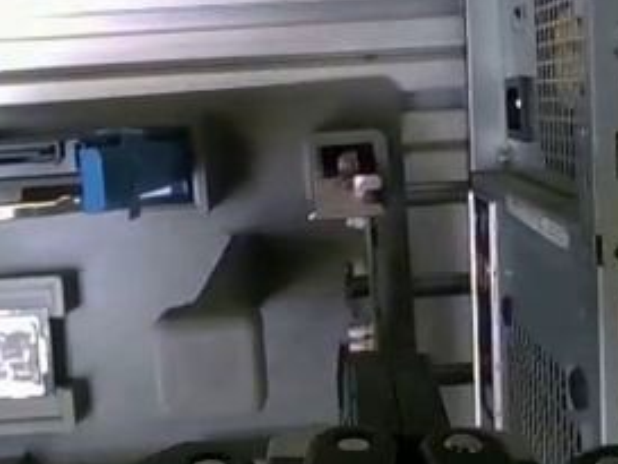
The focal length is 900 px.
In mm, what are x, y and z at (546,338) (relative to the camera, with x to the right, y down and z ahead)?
(69, 30, 263)

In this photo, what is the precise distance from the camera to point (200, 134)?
335 mm

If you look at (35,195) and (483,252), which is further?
(483,252)

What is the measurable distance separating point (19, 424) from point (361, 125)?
0.615 ft

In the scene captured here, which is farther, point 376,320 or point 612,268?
point 376,320

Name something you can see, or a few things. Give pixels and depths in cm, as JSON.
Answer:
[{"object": "thin dark strip", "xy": [374, 263], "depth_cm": 30.3}]

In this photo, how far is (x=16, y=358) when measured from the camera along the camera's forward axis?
14.65 inches

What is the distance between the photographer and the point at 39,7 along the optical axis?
36.9 cm

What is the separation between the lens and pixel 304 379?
383 mm

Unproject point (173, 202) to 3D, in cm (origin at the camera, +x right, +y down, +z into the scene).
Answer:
(-5.1, -1.2, 33.9)

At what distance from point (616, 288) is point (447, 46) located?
18.4cm

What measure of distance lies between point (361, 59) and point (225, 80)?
58 mm

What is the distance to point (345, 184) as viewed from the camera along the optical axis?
0.256m

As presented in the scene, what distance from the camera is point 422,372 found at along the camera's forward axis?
16.0 centimetres

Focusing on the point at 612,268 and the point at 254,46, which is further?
the point at 254,46

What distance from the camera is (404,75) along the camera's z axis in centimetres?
37.2

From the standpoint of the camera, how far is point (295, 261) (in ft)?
1.235

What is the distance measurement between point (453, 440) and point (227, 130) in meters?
0.262
